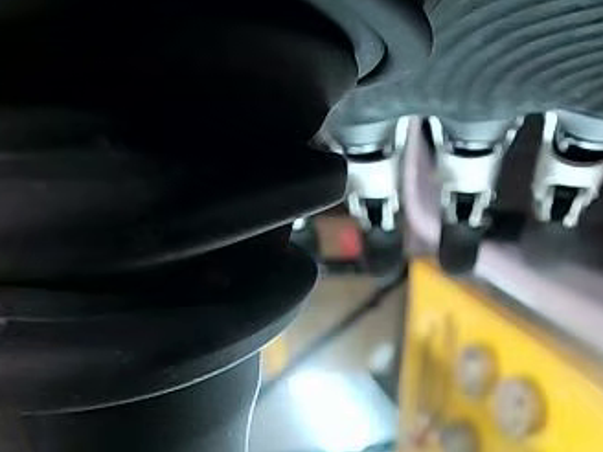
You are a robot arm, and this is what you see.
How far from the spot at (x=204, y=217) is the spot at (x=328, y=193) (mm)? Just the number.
19

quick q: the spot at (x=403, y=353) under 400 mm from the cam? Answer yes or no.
No

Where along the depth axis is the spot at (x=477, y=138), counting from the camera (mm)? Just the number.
125

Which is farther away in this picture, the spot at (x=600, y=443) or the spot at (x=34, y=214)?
spot at (x=600, y=443)

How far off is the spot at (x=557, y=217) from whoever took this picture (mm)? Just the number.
146

